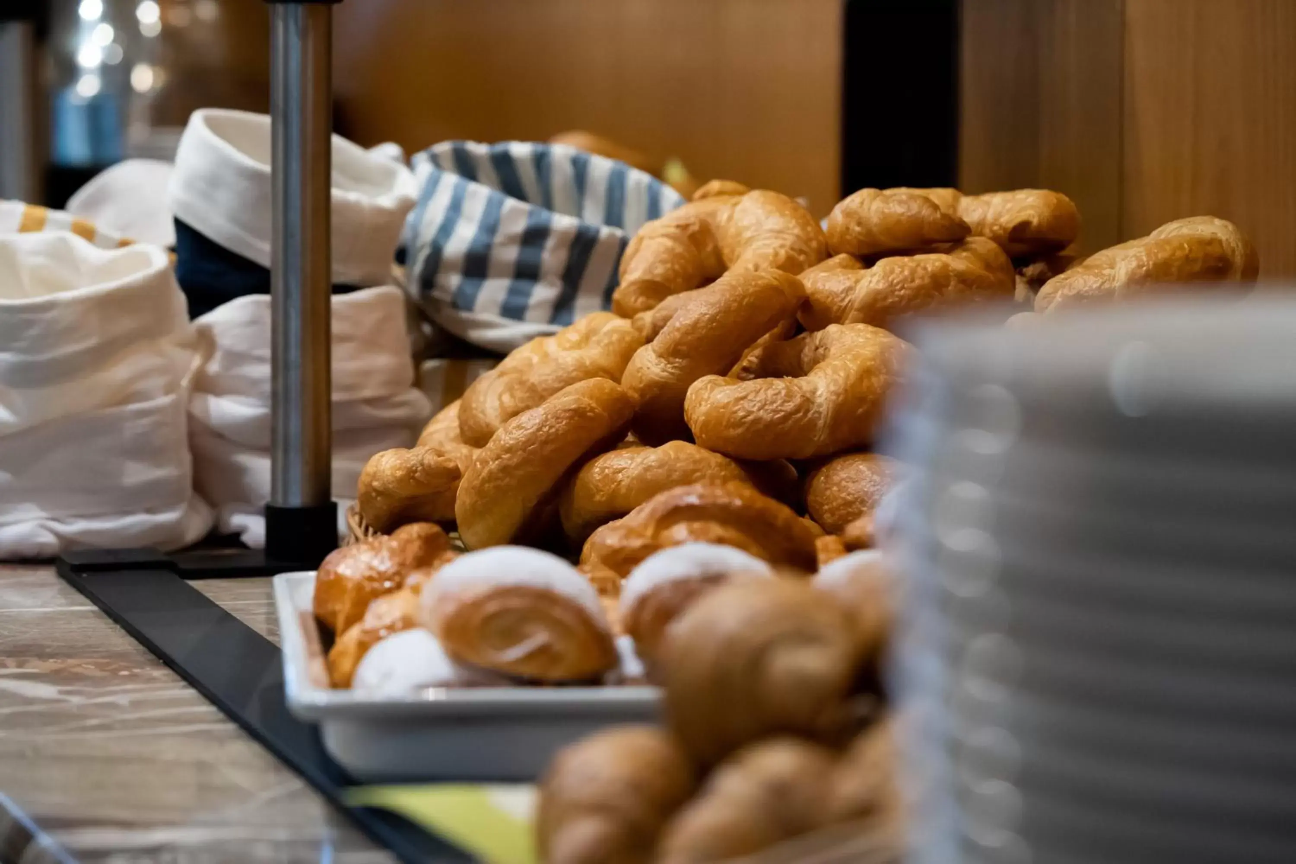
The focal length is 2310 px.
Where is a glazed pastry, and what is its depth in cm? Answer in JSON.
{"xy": [700, 525], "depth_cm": 110.7}
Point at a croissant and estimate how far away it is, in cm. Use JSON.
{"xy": [649, 479], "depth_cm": 129.6}
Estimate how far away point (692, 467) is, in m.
1.293
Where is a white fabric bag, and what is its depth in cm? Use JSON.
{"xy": [246, 399], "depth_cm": 174.6}
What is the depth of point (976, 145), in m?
2.306
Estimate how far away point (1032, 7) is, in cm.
216.5
